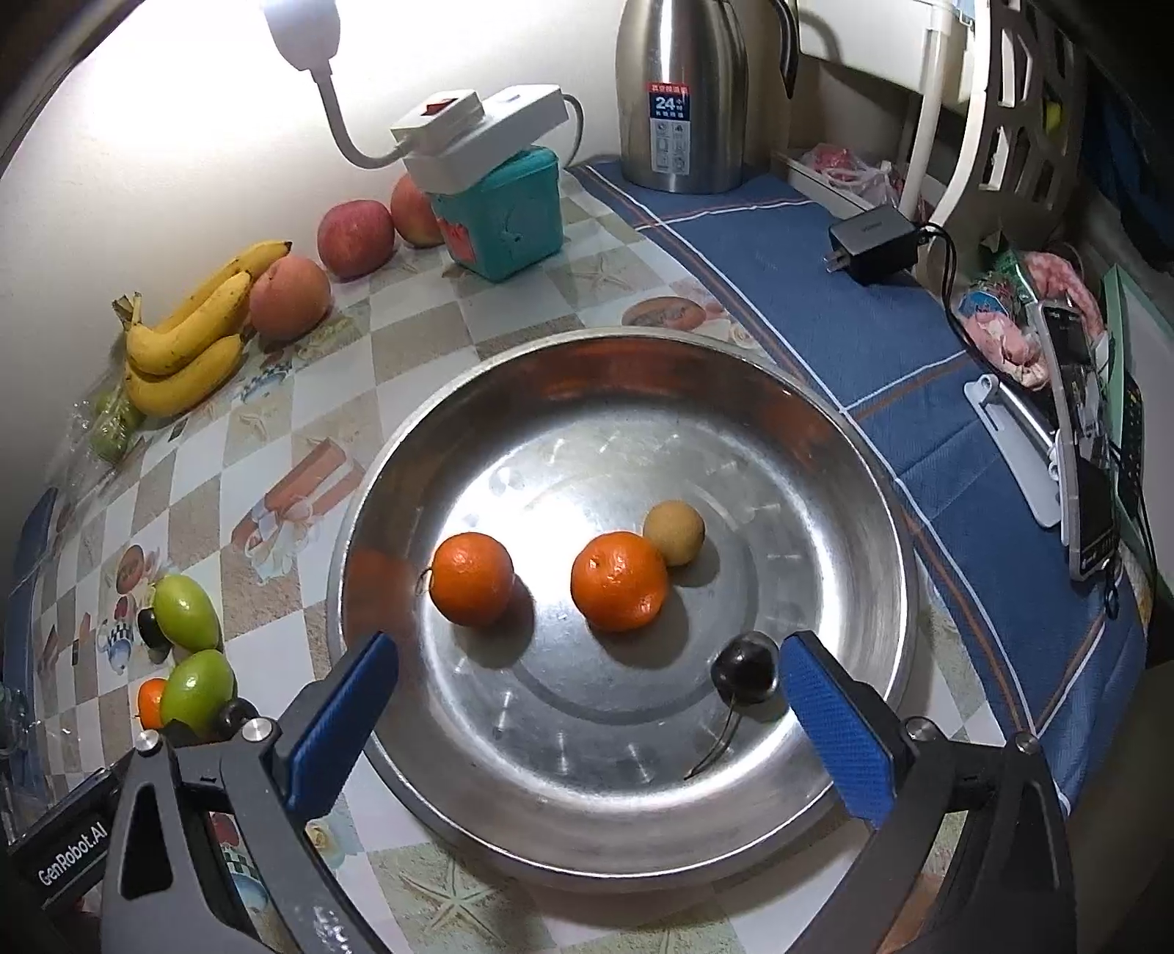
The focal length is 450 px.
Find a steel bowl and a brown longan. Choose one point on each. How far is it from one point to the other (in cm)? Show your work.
Steel bowl: at (844, 470), depth ≈ 17.3 cm
Brown longan: at (673, 533), depth ≈ 17.3 cm
Difference in the image plane ≈ 8.3 cm
Depth difference = 17.3 − 17.3 = 0.0 cm
Straight-line distance = √(difference in the image plane² + depth difference²) = √(8.3² + 0.0²) = 8.3 cm
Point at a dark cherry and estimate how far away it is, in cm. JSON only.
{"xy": [745, 666], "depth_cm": 14.8}
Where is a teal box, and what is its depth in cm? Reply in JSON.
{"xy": [507, 213], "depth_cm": 25.2}
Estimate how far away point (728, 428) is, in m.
0.211
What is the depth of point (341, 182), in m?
0.311
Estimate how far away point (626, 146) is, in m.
0.344
